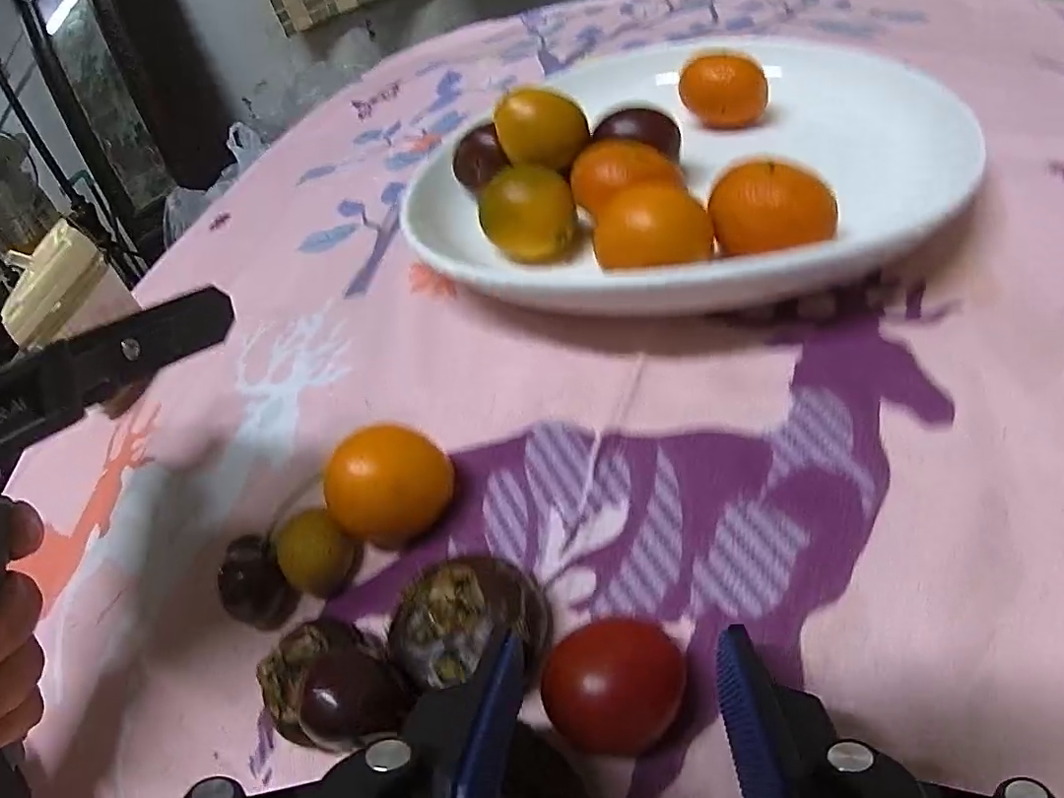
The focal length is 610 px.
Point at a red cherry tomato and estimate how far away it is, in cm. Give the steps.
Location: (615, 678)
Edge pixels: (542, 680), (683, 691)
Size in pixels = √((683 - 542)² + (691 - 680)²) = 141 px
Actual size ≈ 2.9 cm
Distance from the camera = focal length · actual size / size in pixels = 610 · 2.9 / 141 = 12.5 cm
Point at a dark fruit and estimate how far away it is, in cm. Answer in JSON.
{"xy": [647, 126], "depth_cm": 21.5}
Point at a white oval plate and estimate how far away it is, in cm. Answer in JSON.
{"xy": [899, 149], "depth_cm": 22.0}
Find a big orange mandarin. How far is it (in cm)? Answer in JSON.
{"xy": [653, 225], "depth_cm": 16.8}
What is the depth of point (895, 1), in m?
0.375
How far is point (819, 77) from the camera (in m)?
0.259
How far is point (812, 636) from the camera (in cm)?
13.2
